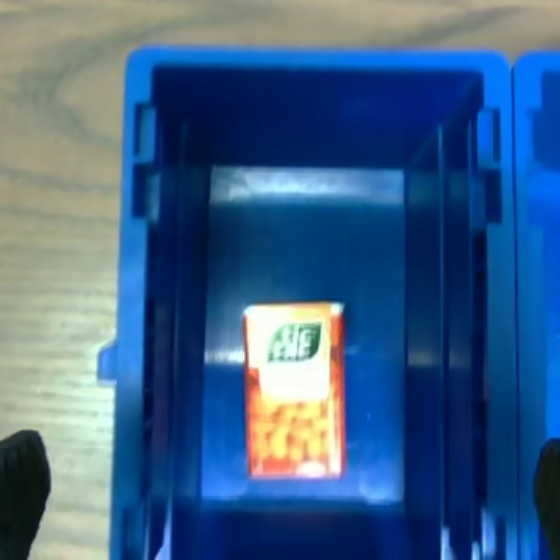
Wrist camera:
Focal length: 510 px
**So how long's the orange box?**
5.4 cm

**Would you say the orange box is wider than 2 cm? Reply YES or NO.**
YES

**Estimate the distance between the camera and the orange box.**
16.0 cm

